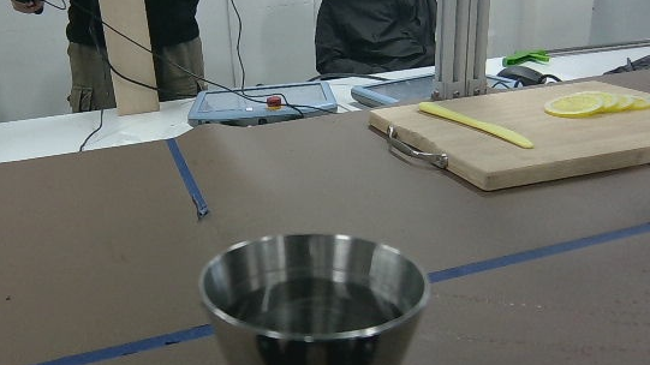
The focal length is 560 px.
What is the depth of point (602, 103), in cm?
60.2
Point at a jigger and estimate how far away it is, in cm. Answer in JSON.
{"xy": [315, 312], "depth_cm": 21.0}
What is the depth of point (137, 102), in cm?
125.8
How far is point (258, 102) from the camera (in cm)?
114.9
